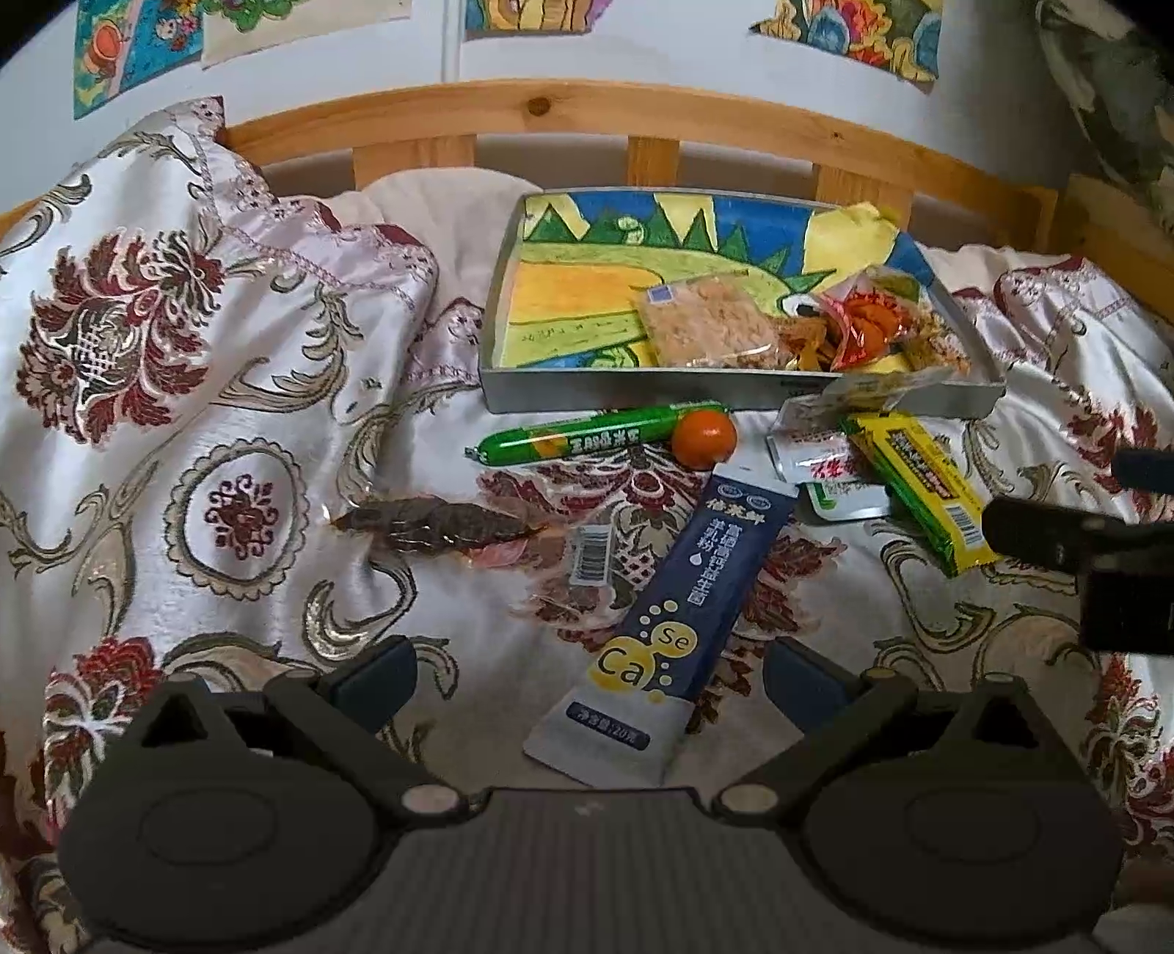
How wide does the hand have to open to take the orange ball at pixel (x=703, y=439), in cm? About 3.5 cm.
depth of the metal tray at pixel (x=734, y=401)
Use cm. Its depth is about 30.1 cm.
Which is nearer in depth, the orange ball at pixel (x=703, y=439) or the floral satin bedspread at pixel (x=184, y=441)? the floral satin bedspread
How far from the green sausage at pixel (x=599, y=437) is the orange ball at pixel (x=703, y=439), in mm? Roughly 53 mm.
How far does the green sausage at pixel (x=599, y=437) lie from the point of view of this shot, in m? Roughly 0.279 m.
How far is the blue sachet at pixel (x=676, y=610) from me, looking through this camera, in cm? Depth: 19.7 cm.
